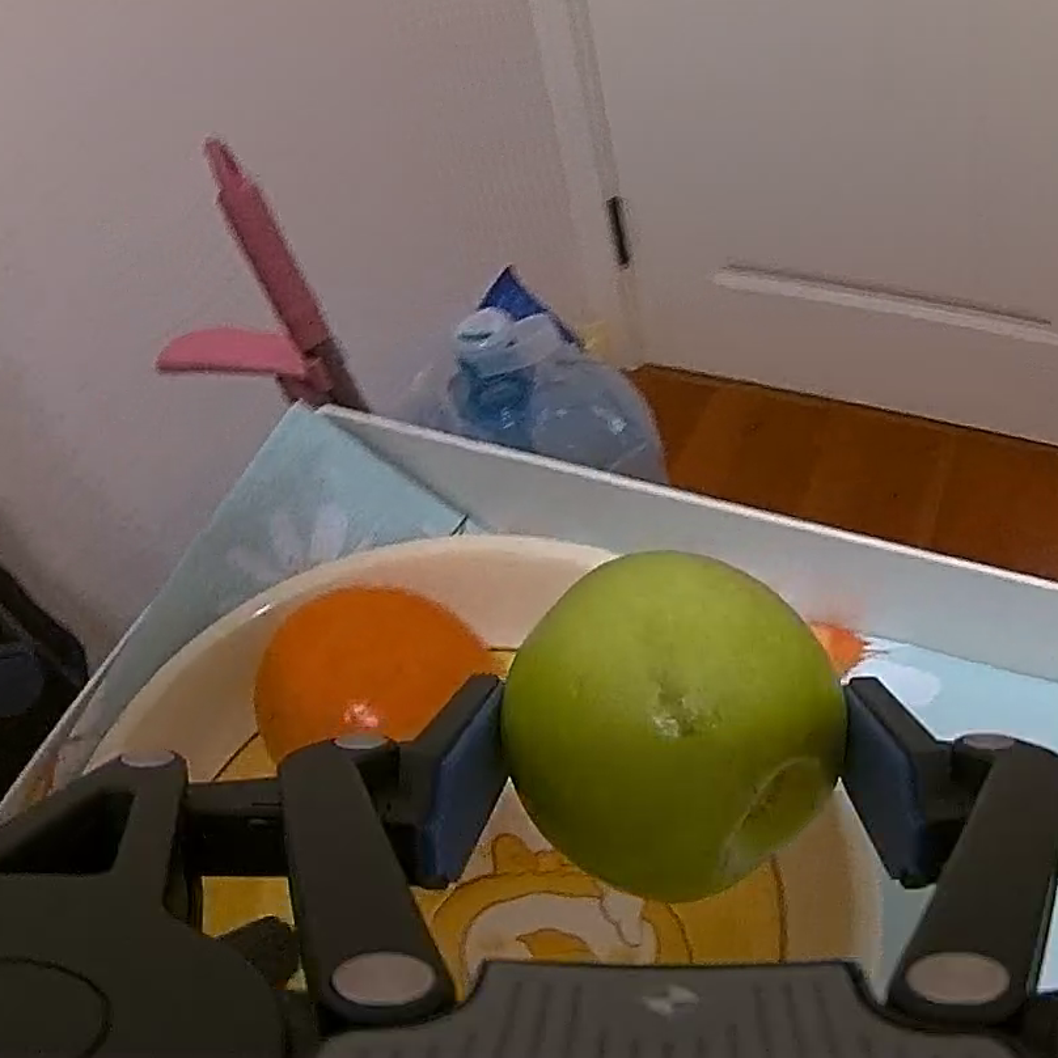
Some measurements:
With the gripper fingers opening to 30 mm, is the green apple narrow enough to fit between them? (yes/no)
no
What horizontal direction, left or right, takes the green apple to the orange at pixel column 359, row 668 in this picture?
left
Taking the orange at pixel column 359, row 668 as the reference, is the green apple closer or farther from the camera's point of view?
closer
